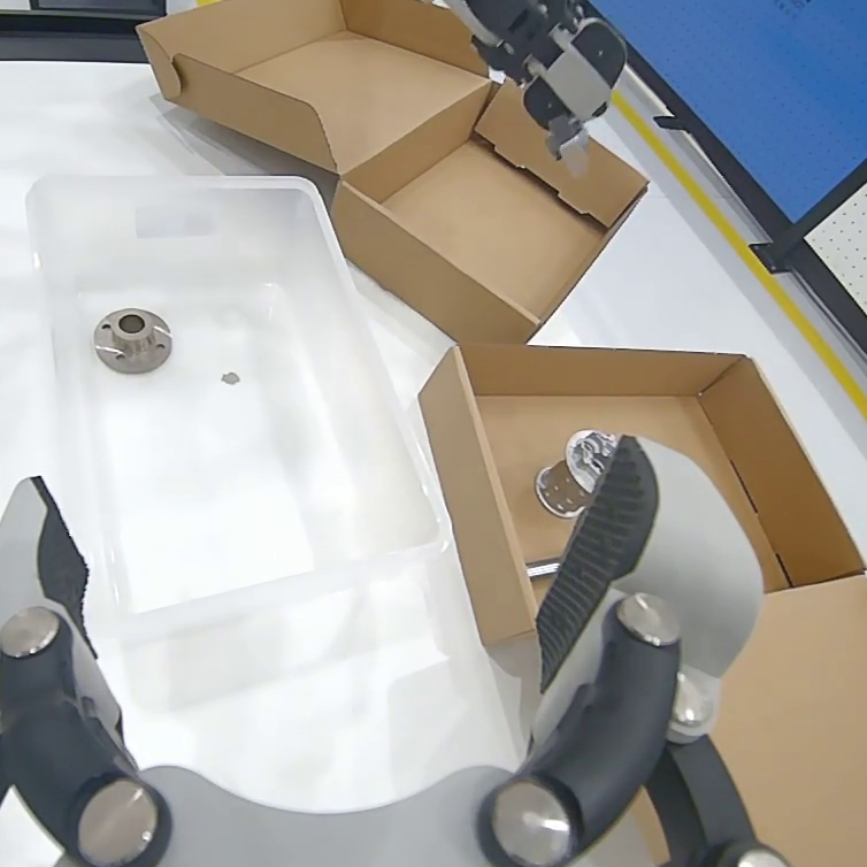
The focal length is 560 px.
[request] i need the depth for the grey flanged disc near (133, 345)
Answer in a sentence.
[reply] From where the picture was taken, the grey flanged disc near (133, 345) is about 38.9cm away.
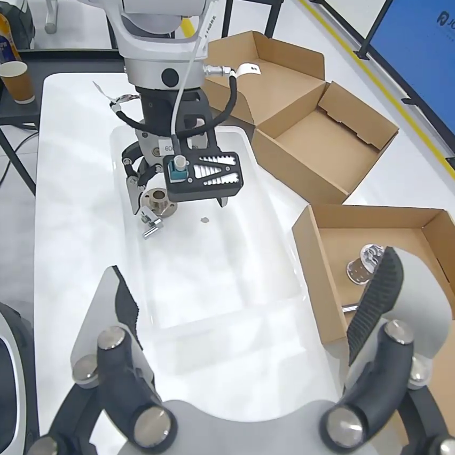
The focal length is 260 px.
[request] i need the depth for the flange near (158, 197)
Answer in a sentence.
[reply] From where the picture was taken, the flange near (158, 197) is about 40.7cm away.
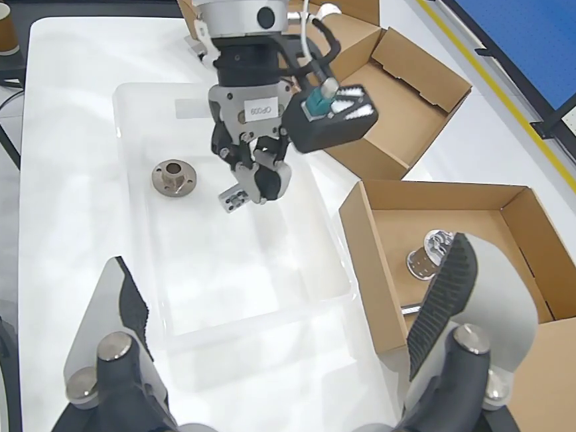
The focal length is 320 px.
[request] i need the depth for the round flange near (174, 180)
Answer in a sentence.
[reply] From where the picture was taken, the round flange near (174, 180) is about 39.0cm away.
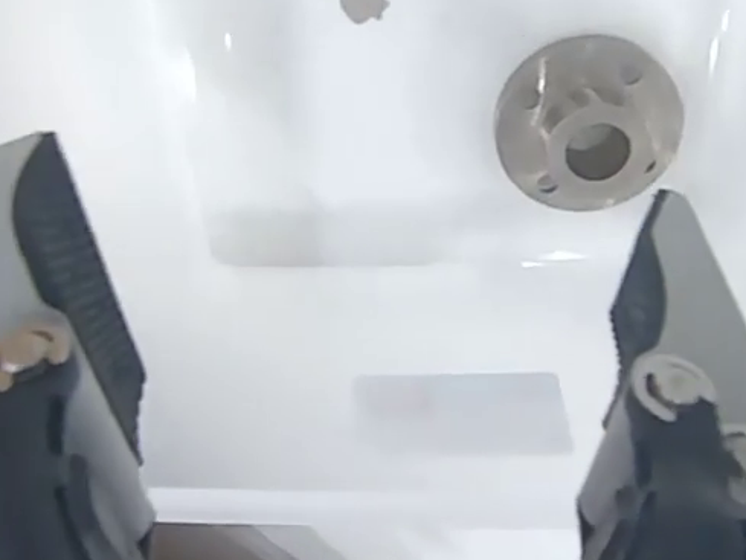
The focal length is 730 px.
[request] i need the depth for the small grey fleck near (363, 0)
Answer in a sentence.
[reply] From where the picture was taken, the small grey fleck near (363, 0) is about 21.4cm away.
